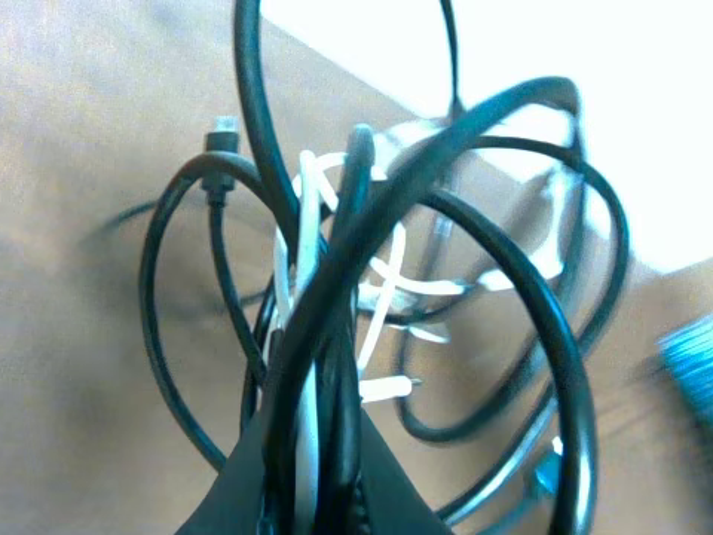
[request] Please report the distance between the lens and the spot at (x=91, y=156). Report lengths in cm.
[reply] Its depth is about 29.4 centimeters.
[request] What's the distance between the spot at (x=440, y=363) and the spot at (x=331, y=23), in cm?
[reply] Looks like 35.9 centimeters.
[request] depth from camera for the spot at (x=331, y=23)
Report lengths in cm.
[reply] 50.0 centimeters.
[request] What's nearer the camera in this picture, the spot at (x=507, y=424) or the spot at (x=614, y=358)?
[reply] The spot at (x=507, y=424) is closer.
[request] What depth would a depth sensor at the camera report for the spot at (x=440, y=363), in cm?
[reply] 41.5 centimeters, roughly.
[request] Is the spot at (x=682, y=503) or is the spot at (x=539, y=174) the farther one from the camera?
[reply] the spot at (x=539, y=174)
